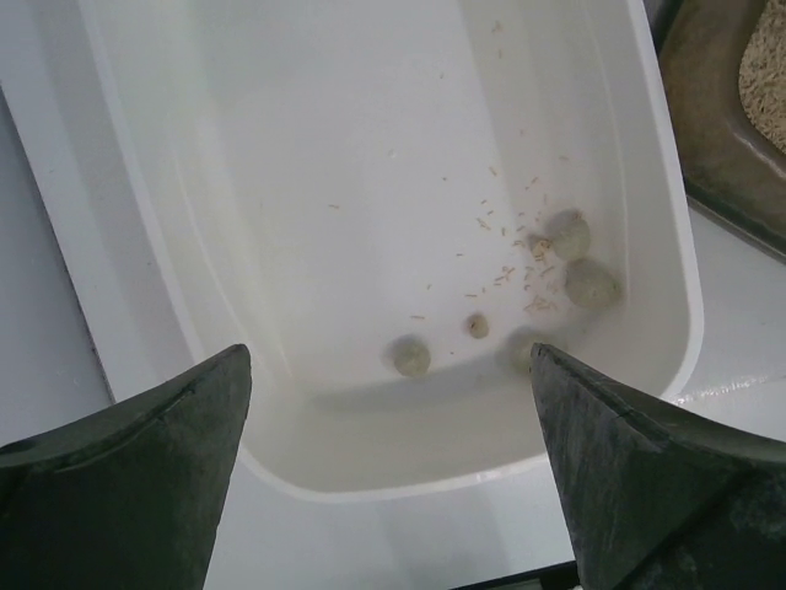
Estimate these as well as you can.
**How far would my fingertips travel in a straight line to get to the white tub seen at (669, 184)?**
Distance is 9.1 inches.

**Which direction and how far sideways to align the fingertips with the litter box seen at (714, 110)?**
My estimate is 7.1 inches to the right.

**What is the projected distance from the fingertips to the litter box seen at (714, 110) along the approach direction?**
6.5 inches from the fingertips.

